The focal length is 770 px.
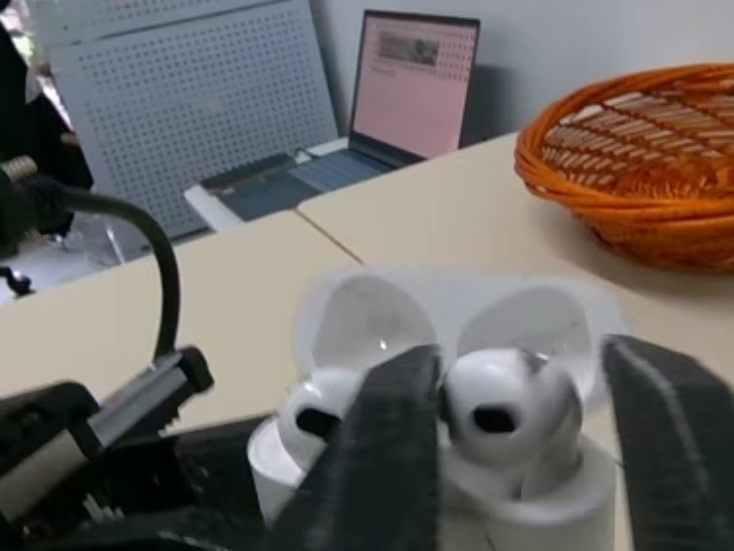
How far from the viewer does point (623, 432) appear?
0.092 meters

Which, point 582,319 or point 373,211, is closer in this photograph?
point 582,319

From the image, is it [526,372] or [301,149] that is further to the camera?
[301,149]

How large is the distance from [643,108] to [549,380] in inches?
23.48

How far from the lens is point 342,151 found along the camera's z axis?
132.4 cm

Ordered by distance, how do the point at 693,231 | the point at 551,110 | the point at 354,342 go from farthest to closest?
the point at 551,110 > the point at 693,231 > the point at 354,342

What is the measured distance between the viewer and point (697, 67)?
2.032ft

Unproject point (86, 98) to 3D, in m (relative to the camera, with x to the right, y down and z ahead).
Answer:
(-0.500, -0.318, 1.445)

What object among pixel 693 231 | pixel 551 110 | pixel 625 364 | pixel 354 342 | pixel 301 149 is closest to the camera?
pixel 625 364

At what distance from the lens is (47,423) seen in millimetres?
160

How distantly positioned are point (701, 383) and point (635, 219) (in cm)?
37.7

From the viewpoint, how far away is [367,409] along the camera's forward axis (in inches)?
3.19

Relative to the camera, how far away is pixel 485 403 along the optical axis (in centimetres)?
9.9

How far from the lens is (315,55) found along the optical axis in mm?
1534

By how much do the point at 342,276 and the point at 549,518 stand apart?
5.6 cm

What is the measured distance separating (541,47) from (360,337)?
0.896 meters

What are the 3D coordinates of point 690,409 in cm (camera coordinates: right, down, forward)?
(3.2, 1.3, 7.2)

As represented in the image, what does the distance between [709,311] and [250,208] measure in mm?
809

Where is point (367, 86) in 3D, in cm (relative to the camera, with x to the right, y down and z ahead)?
(0.4, -30.8, 126.4)

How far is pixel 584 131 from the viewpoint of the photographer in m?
0.628

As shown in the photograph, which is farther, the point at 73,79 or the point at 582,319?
the point at 73,79

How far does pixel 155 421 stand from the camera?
184 millimetres

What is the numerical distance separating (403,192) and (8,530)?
602 mm
